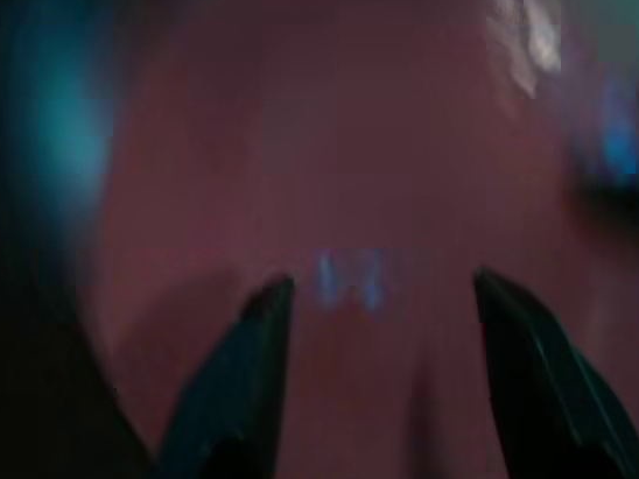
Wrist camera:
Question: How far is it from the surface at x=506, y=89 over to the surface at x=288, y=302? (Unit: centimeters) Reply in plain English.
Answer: About 14.5 cm.

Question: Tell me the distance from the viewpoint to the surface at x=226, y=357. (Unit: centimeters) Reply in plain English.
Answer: Estimated at 7.9 cm.

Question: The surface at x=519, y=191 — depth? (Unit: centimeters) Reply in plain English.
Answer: The depth is 17.5 cm.

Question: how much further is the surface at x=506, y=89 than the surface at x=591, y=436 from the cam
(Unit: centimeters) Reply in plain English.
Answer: I'd say 12.7 cm.

